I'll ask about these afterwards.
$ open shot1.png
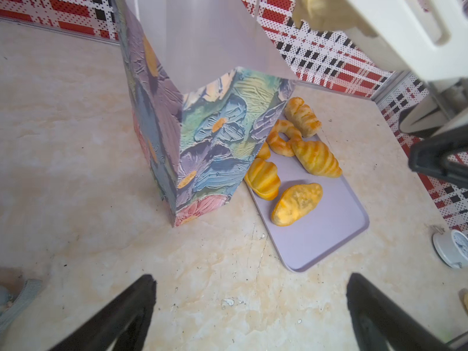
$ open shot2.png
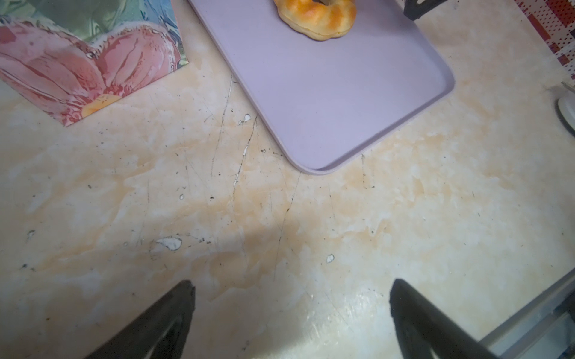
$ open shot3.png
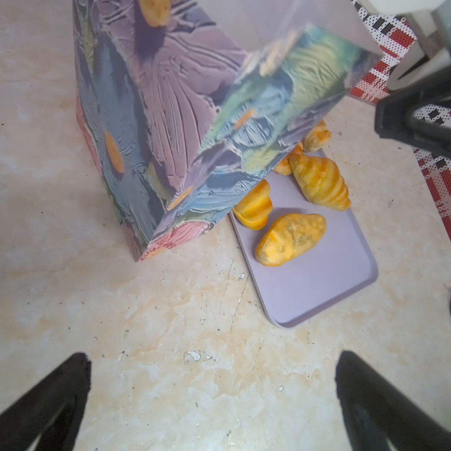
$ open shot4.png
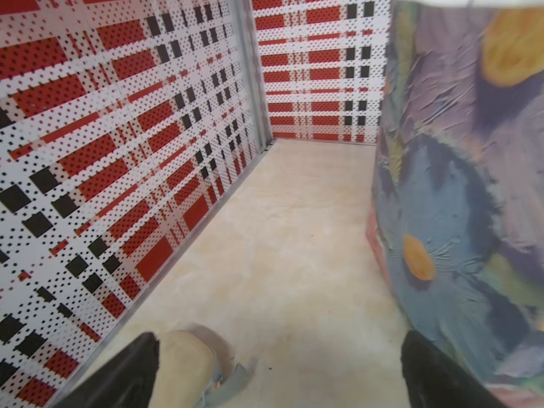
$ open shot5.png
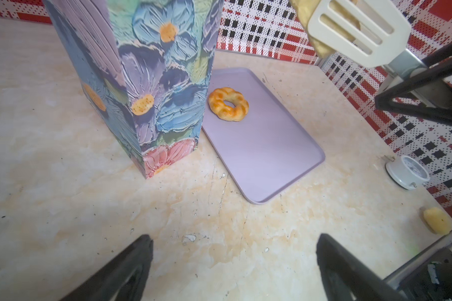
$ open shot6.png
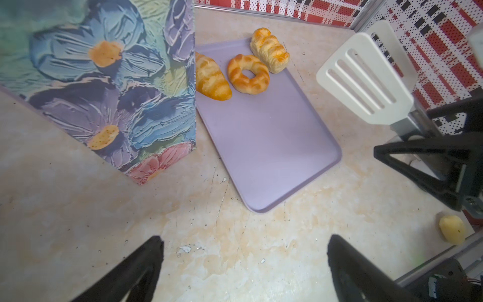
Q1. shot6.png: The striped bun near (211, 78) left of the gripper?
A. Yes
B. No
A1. A.

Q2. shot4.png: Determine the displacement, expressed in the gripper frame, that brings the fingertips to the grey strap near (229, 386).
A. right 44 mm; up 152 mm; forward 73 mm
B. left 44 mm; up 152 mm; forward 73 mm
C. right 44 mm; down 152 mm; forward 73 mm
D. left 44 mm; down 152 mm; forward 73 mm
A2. D.

